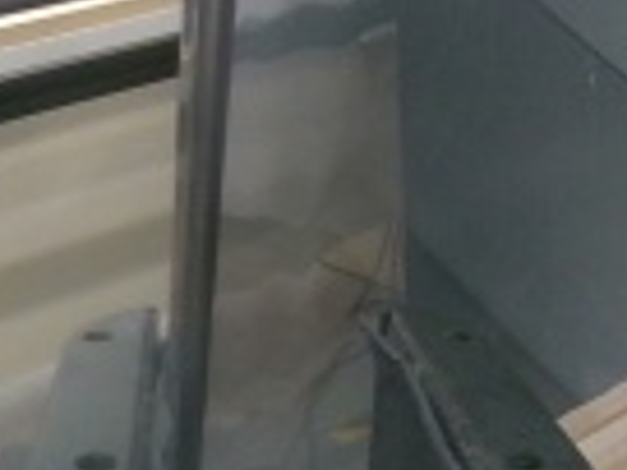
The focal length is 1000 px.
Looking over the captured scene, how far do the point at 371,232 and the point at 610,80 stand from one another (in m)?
0.054

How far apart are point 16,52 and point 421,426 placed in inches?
38.52

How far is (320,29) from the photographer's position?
9.6cm

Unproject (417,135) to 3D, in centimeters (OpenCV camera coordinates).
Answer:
(1.1, -1.1, 11.6)

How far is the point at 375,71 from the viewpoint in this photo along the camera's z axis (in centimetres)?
10.4

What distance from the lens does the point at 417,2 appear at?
10.6 centimetres

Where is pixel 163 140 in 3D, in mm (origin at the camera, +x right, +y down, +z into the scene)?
(-226, -139, 1492)

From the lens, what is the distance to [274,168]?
0.096m

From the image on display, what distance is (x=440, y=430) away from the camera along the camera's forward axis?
8.8 centimetres

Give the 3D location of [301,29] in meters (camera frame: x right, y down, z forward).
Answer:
(-0.001, -0.018, 0.094)

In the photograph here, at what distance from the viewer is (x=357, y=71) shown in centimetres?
10.1

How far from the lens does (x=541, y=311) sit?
0.161 meters

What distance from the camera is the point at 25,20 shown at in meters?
1.312

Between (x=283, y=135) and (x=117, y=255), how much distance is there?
142.5cm

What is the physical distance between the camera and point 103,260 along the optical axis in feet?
4.834
